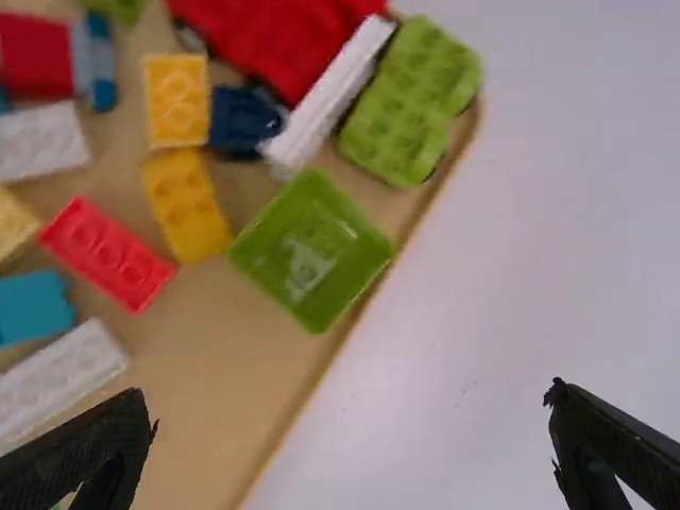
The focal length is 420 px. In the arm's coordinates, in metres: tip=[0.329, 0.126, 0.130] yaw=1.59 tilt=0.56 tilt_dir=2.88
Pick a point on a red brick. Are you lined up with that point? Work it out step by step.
Red brick: pixel (107, 252)
Spot straight below the gripper: (305, 337)
Gap right in the image: about -0.108 m
Gap up in the image: about 0.049 m
Image right, in the arm's axes = (cos(yaw), sin(yaw)) = (cos(1.59), sin(1.59)) = (-0.019, 1.000)
Image up, in the arm's axes = (-sin(yaw), cos(yaw)) = (-1.000, -0.019)
Move = gap right * image right + gap up * image up = -0.108 * (-0.019, 1.000) + 0.049 * (-1.000, -0.019) = (-0.047, -0.109) m
New position = tip + move = (0.329, 0.126) + (-0.047, -0.109) = (0.282, 0.017) m
Distance to move = sqrt((-0.047)^2 + (-0.109)^2) = 0.119 m
Lined up (within 0.02 m)? 0.119 >= 0.02, so no
